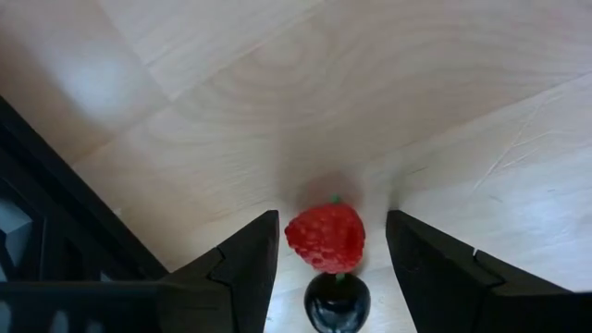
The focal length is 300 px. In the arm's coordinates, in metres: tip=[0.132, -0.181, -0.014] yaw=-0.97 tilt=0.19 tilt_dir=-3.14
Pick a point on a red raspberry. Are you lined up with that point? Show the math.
Red raspberry: pixel (326, 237)
Going straight down, the gripper lands at: (326, 221)
Offset right in the image ≈ 0.000 m
Offset up in the image ≈ 0.001 m
Image right, in the arm's axes = (cos(yaw), sin(yaw)) = (cos(-0.97), sin(-0.97)) = (0.565, -0.825)
Image up, in the arm's axes = (-sin(yaw), cos(yaw)) = (0.825, 0.565)
Move = offset right × image right + offset up × image up = 0.000 × (0.565, -0.825) + 0.001 × (0.825, 0.565) = (0.001, 0.001) m
Goal = tip + move = (0.132, -0.181) + (0.001, 0.001) = (0.133, -0.180) m
Length of the move = √(0.001² + 0.001²) = 0.001 m
Lined up (within 0.02 m)? 0.001 < 0.02, so yes
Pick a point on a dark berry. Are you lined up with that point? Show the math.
Dark berry: pixel (337, 302)
Going straight down, the gripper lands at: (326, 221)
Offset right in the image ≈ 0.006 m
Offset up in the image ≈ -0.031 m
Image right, in the arm's axes = (cos(yaw), sin(yaw)) = (cos(-0.97), sin(-0.97)) = (0.565, -0.825)
Image up, in the arm's axes = (-sin(yaw), cos(yaw)) = (0.825, 0.565)
Move = offset right × image right + offset up × image up = 0.006 × (0.565, -0.825) + (-0.031) × (0.825, 0.565) = (-0.022, -0.022) m
Goal = tip + move = (0.132, -0.181) + (-0.022, -0.022) = (0.110, -0.203) m
Length of the move = √((-0.022)² + (-0.022)²) = 0.031 m
Lined up (within 0.02 m)? 0.031 ≥ 0.02, so no
